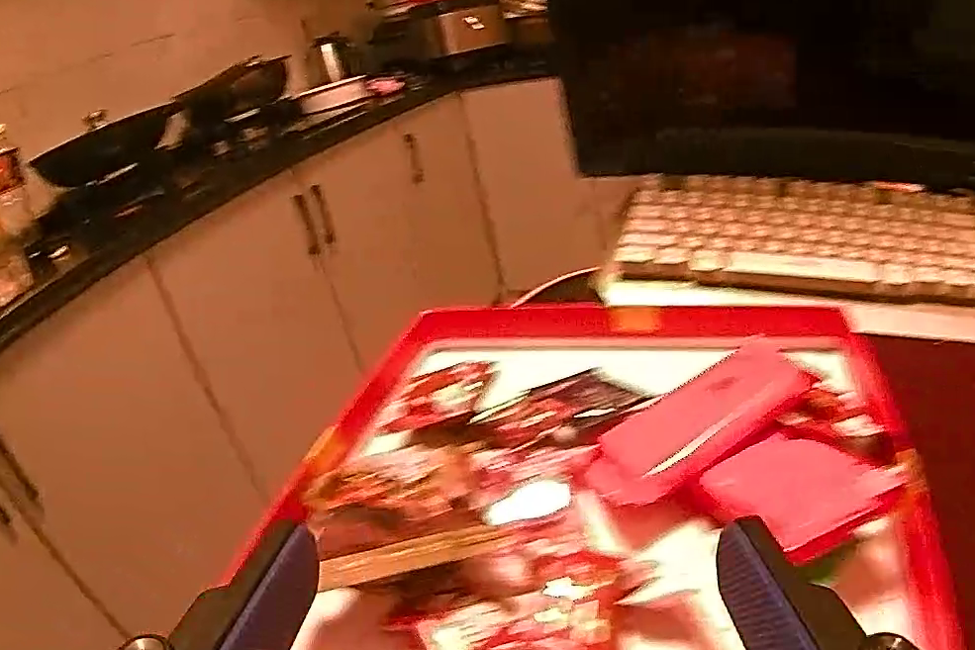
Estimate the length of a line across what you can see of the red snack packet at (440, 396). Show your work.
Physical size ≈ 5.2 cm
Edges: (389, 408), (489, 385)
Size in pixels = sqrt((489 - 389)^2 + (408 - 385)^2) = 103 px
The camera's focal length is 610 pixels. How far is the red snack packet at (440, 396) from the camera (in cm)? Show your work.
Depth = focal length * physical size / size in pixels = 610 * 5.2 / 103 = 30.8 cm
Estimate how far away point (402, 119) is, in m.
1.371
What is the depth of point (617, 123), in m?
0.467
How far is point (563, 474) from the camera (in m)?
0.241
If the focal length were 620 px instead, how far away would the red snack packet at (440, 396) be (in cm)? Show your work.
Depth = focal length * physical size / size in pixels = 620 * 5.2 / 103 = 31.3 cm
